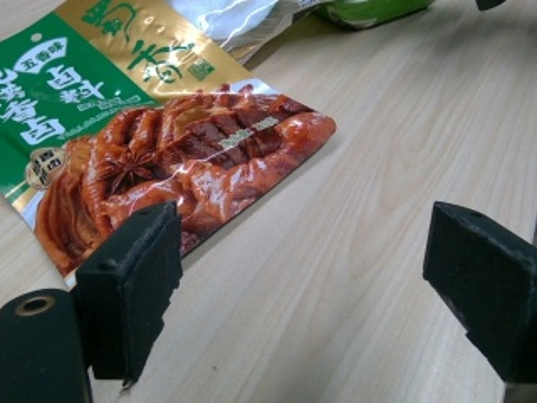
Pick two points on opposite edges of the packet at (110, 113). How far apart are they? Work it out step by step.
Actual span ≈ 15.8 cm
Edges: (6, 197), (206, 37)
Span in pixels = √((206 - 6)² + (197 - 37)²) = 256 px
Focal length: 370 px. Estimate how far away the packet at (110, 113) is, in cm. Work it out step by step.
Distance from the camera = focal length · actual span / span in pixels = 370 · 15.8 / 256 = 22.8 cm
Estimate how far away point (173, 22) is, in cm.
25.5
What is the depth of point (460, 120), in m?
0.237
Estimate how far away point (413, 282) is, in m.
0.166
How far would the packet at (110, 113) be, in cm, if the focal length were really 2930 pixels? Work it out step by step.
Distance from the camera = focal length · actual span / span in pixels = 2930 · 15.8 / 256 = 180.8 cm
